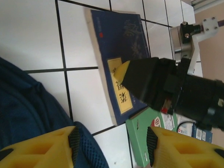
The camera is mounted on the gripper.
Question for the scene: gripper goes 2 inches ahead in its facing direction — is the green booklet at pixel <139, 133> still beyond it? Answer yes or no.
Yes.
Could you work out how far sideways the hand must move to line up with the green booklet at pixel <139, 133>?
Right: 1.9 inches.
